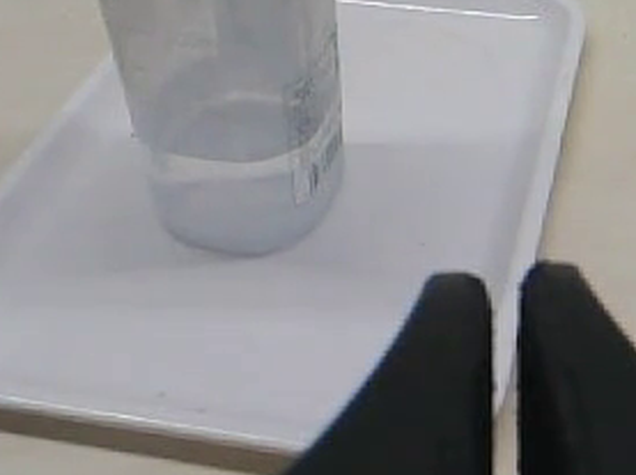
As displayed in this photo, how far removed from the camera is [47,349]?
0.379m

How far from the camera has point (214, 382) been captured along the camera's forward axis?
0.363m

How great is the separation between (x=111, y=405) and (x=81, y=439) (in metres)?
0.012

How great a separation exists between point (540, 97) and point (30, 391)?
22.3 cm

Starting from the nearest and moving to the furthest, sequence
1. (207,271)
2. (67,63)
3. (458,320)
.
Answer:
(458,320), (207,271), (67,63)

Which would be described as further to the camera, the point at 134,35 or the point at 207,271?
the point at 207,271

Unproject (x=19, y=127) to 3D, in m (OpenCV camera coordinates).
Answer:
(-0.118, -0.045, 0.469)

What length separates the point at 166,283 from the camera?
0.396m

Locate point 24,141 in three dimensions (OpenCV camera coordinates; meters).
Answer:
(-0.114, -0.039, 0.461)

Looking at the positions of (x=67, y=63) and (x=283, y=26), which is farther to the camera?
(x=67, y=63)

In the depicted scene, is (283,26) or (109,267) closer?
(283,26)

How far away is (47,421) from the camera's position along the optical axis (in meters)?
0.359

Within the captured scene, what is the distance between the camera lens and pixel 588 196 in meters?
0.410

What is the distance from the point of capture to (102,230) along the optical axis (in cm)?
41.8

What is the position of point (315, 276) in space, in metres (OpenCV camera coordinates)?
(-0.001, 0.013, 0.392)

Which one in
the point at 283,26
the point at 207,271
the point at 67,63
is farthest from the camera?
the point at 67,63

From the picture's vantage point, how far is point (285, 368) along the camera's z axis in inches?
14.33

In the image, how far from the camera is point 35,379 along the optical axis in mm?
370

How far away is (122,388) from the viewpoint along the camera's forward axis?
0.365 meters

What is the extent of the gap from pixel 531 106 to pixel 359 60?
0.263ft

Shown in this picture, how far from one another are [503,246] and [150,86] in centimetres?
13.3

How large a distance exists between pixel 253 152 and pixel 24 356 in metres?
0.095

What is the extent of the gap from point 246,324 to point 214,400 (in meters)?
0.031
